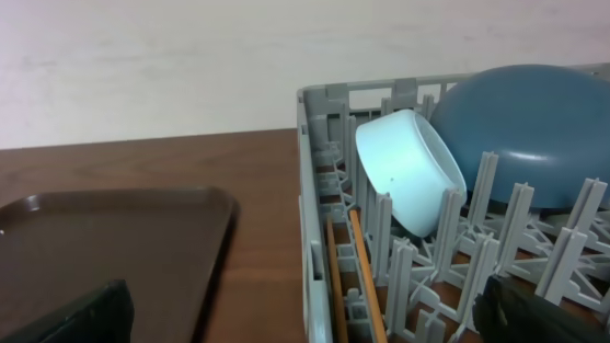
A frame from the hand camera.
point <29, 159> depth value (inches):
23.0
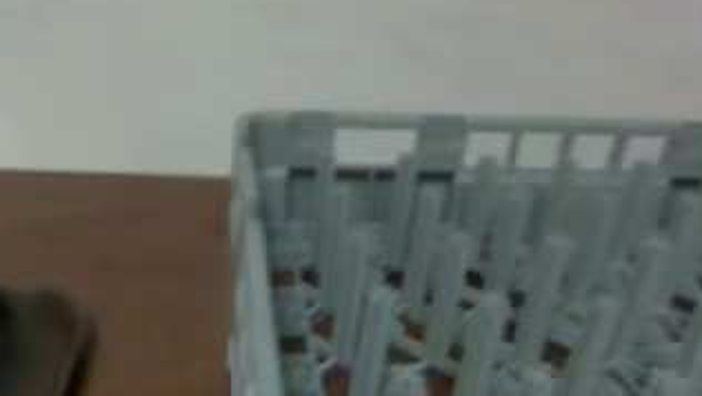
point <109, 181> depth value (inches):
23.8
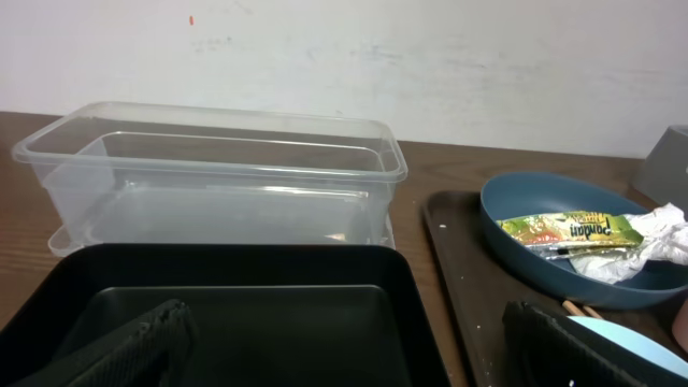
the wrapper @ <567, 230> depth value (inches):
14.3
